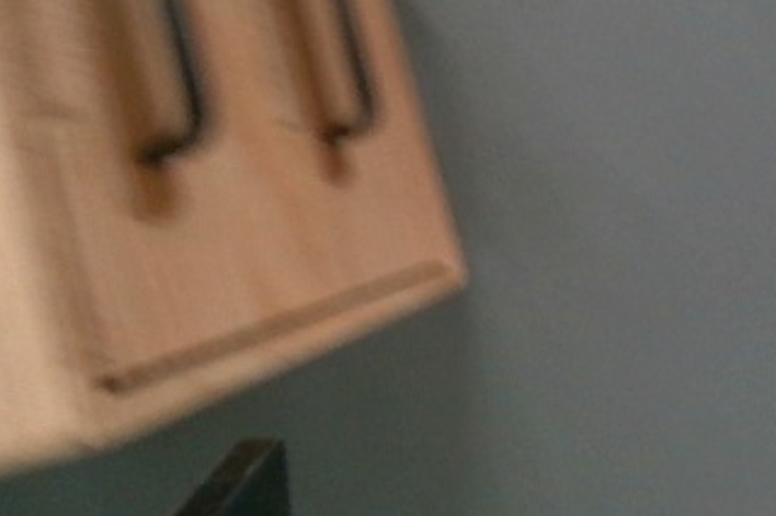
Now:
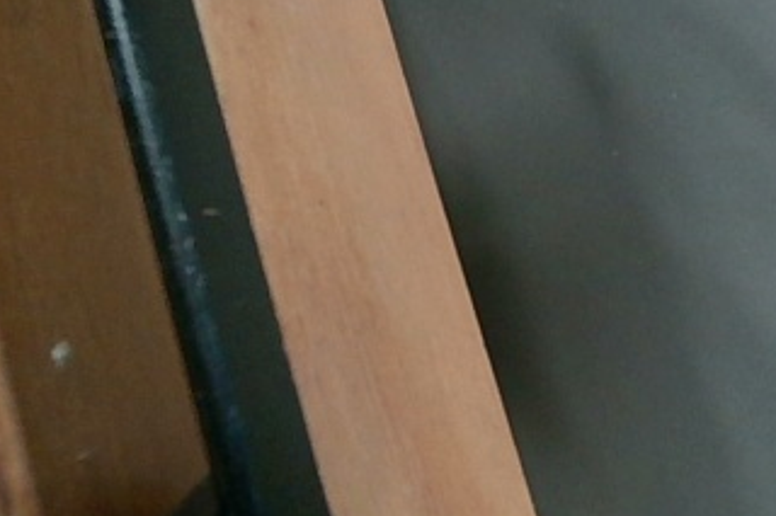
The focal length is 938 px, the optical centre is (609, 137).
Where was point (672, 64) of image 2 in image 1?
out of view
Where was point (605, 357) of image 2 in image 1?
[506, 101]
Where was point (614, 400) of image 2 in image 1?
[511, 130]
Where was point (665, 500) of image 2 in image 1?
[542, 193]
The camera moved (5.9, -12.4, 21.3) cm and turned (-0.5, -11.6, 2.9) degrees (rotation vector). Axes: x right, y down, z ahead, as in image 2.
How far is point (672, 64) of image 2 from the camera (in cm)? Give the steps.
In image 1: out of view, so can't triangulate
Depth ≈ 38.6 cm
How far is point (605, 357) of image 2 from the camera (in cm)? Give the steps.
In image 1: (506, 101)
Lens distortion: small
With the camera's turn undone = (506, 101) rotated by (0.5, 11.6, -2.9) degrees = (695, 93)
Shift in y = 93 − 357 = -264 px
Pixels from centre = 93 − 137 = -44 px
Depth = (focal length × move down − pixels from centre × move ahead) ÷ shift = (938 × (-12.4) − (-44) × 21.3) ÷ (-264) = (-11631.2 − (-937.2)) ÷ (-264) = -10694 ÷ (-264) = 40.5 cm
